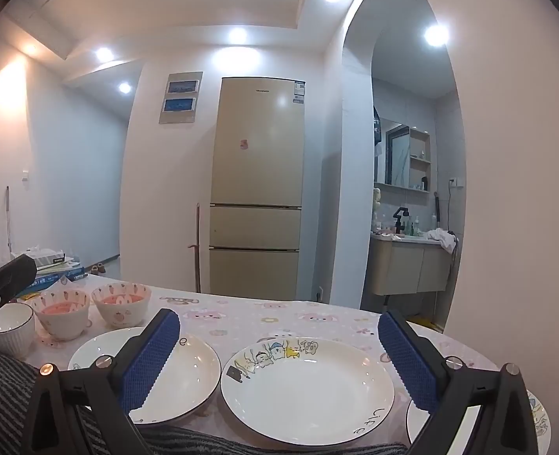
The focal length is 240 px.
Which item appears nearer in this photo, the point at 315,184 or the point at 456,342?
the point at 456,342

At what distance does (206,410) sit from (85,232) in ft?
11.45

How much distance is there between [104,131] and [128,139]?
5.927 ft

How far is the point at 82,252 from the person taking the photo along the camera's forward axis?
2.45m

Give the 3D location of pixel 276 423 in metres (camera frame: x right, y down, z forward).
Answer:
(-0.003, 0.207, 0.193)

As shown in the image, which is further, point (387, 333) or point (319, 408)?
point (319, 408)

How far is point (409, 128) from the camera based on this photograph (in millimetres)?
1929

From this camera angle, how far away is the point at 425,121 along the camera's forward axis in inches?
77.50

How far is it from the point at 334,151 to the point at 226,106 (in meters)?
0.78

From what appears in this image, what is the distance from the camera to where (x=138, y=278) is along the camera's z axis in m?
1.77

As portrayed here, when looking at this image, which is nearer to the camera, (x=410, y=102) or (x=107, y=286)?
(x=107, y=286)

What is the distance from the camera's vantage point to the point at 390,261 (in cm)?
152.9

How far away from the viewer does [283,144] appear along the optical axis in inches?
53.04

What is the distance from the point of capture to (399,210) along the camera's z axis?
72.17 inches

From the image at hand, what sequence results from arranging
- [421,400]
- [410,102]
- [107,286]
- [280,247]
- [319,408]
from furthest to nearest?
1. [410,102]
2. [280,247]
3. [107,286]
4. [319,408]
5. [421,400]

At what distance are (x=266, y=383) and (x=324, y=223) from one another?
155.0cm

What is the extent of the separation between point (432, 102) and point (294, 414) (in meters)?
2.87

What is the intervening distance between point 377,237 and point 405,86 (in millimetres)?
1661

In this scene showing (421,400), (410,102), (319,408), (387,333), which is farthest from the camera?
(410,102)

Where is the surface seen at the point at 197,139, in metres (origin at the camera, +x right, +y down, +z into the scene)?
(-0.656, -0.712, 1.766)

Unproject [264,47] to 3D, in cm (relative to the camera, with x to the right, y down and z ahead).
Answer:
(-13.8, -166.2, 176.5)

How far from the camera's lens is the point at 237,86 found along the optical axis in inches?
50.70

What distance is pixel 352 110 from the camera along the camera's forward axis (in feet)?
4.74
